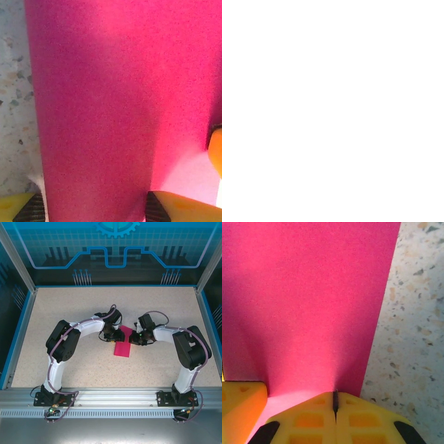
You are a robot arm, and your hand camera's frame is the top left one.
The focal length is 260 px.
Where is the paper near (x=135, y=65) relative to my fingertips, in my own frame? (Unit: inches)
right: 0.5 inches, up: 1.8 inches, forward: 0.4 inches

